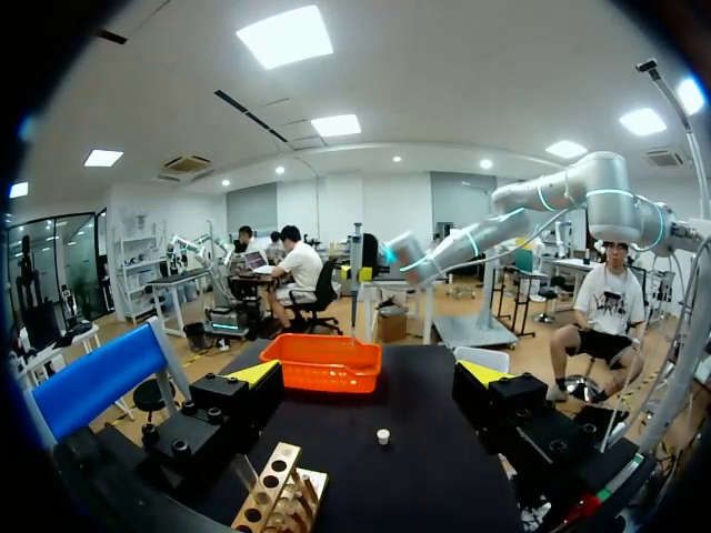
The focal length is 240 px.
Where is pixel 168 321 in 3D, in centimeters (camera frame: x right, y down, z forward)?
(-322.9, 72.5, 279.3)

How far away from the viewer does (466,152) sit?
11.336 feet

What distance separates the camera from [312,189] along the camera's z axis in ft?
17.251

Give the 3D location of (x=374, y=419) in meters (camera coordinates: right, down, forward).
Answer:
(0.018, 0.296, 0.428)

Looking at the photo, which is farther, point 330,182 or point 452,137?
point 330,182

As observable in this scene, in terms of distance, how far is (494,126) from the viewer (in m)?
2.392

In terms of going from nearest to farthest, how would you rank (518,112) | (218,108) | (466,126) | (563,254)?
(218,108)
(518,112)
(466,126)
(563,254)

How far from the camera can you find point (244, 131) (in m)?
2.400

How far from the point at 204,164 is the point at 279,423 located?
4.466 m

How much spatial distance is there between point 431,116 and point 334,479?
3.328 meters

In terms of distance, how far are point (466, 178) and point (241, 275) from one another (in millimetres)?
5135

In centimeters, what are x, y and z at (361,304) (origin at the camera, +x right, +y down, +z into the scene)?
(-7.0, 43.1, 364.5)

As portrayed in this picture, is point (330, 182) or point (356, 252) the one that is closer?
point (356, 252)

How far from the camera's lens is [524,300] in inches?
124.38

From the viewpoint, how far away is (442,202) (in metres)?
5.101

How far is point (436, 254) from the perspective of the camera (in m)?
0.717

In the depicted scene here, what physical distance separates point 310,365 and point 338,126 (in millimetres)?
3075

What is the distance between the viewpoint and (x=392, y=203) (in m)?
5.138

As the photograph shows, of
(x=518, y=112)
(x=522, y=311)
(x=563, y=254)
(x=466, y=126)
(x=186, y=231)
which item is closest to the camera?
(x=518, y=112)

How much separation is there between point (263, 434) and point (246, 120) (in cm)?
309.5

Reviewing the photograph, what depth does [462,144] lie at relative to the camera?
10.716 ft

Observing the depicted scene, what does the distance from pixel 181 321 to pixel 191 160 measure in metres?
2.577
